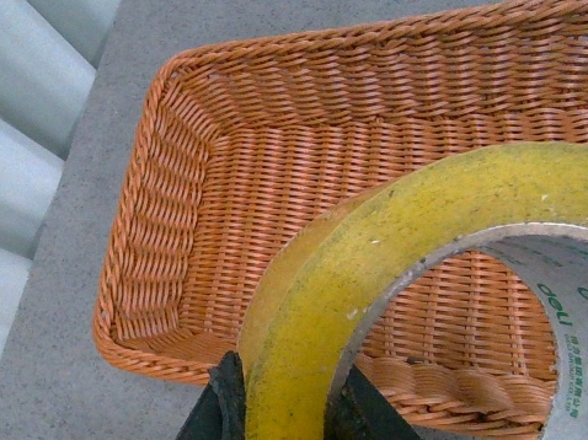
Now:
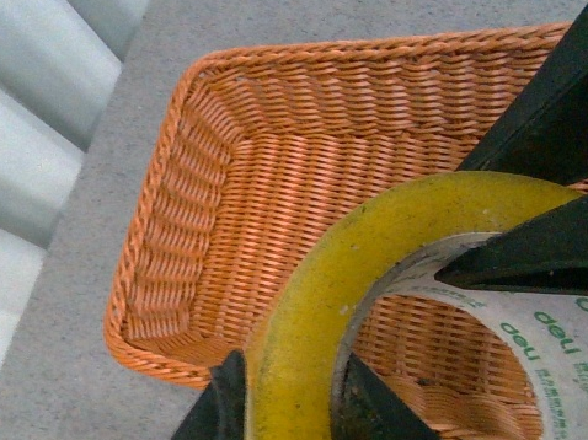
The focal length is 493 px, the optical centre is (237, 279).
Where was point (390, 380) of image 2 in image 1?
[379, 363]
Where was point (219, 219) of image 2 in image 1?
[201, 216]
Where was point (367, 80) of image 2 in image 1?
[337, 68]
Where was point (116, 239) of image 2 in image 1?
[100, 243]
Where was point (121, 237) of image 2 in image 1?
[105, 242]
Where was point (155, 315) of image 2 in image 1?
[143, 315]
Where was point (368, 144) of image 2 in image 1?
[343, 132]
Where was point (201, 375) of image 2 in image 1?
[191, 369]
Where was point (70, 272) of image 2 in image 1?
[58, 280]
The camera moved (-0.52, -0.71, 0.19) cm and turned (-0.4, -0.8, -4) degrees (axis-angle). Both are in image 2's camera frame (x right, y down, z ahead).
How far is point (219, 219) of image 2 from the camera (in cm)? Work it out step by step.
In image 1: (201, 216)
Lens distortion: small
Without the rotation = (201, 216) rotated by (0.4, 0.8, 4) degrees = (212, 210)
Disparity in y = 210 - 219 = -9 px, too small to triangulate
Depth ≈ 39.4 cm
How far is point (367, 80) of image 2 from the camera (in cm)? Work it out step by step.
In image 1: (337, 68)
Lens distortion: small
Without the rotation = (337, 68) rotated by (0.4, 0.8, 4) degrees = (359, 71)
Disparity in y = 71 - 80 = -9 px, too small to triangulate
Depth ≈ 33.1 cm
